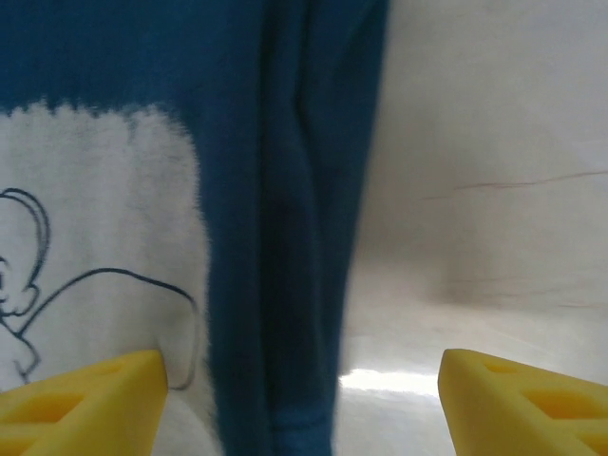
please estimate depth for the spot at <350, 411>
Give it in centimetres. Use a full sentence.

The spot at <350, 411> lies at roughly 12.6 centimetres from the camera.

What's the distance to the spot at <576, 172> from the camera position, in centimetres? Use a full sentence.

The spot at <576, 172> sits 9.6 centimetres from the camera.

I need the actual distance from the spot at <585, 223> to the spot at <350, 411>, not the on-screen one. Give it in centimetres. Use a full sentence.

Between the spot at <585, 223> and the spot at <350, 411>, the distance is 9.1 centimetres.

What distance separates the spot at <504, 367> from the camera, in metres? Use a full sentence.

The distance from the camera to the spot at <504, 367> is 0.078 metres.

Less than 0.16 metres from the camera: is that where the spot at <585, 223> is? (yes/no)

Yes.

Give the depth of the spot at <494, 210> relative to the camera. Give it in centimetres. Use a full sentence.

The estimated depth of the spot at <494, 210> from the camera is 10.2 centimetres.

